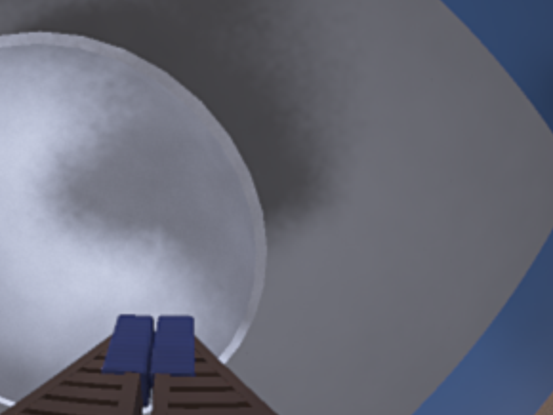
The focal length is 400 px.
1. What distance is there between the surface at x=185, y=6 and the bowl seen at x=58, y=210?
91 mm
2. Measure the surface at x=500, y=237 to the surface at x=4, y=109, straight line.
241 mm
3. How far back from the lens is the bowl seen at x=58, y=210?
136 mm
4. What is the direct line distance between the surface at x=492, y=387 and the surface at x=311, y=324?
189 mm
